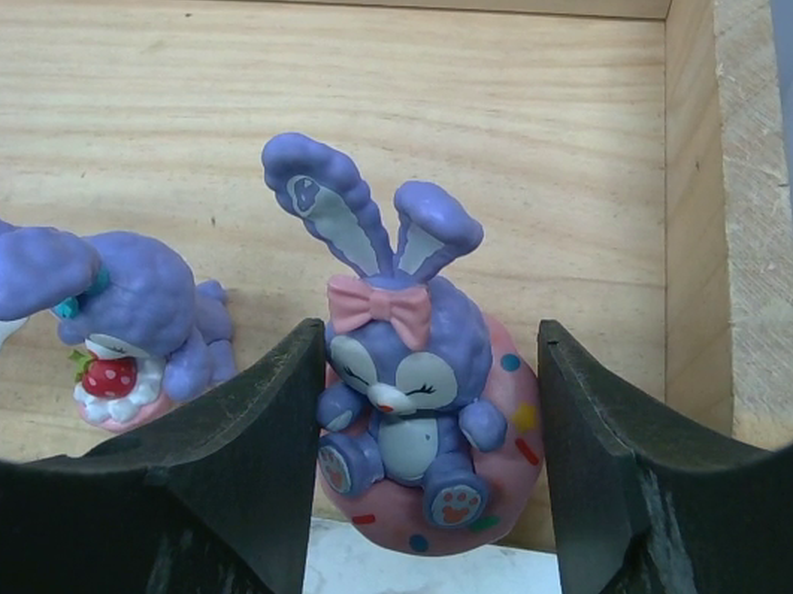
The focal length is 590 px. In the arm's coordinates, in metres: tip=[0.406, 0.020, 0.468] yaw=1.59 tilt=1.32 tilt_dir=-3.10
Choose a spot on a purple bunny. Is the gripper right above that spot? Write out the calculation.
Purple bunny: pixel (124, 296)
Going straight down, the gripper lands at: (435, 331)
Offset right in the picture ≈ -0.068 m
Offset up in the picture ≈ 0.002 m
Picture right, in the arm's axes = (cos(yaw), sin(yaw)) = (cos(1.59), sin(1.59)) = (-0.019, 1.000)
Picture up, in the arm's axes = (-sin(yaw), cos(yaw)) = (-1.000, -0.019)
Move = offset right * picture right + offset up * picture up = -0.068 * (-0.019, 1.000) + 0.002 * (-1.000, -0.019) = (-0.001, -0.068) m
Goal = tip + move = (0.406, 0.020) + (-0.001, -0.068) = (0.405, -0.048) m
Length of the move = sqrt((-0.001)^2 + (-0.068)^2) = 0.068 m
Lined up (within 0.02 m)? 0.068 >= 0.02, so no
